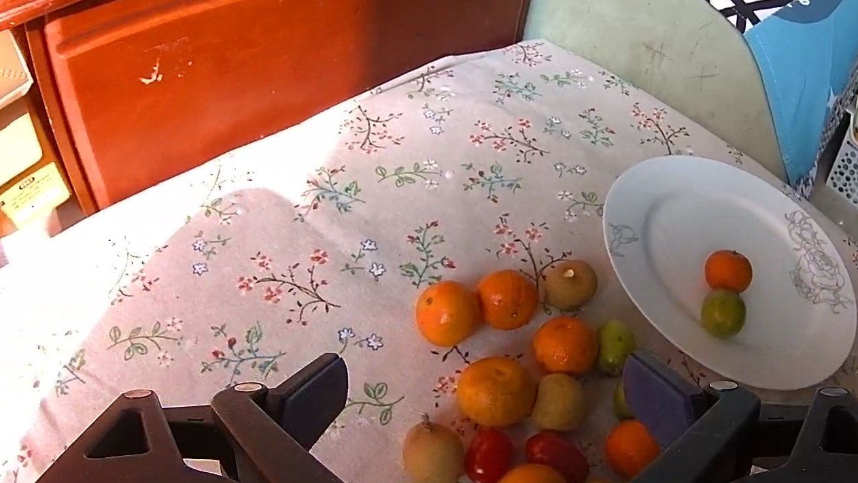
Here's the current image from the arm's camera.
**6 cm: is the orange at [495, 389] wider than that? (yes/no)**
No.

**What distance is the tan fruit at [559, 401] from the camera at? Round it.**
It's roughly 22 cm from the lens.

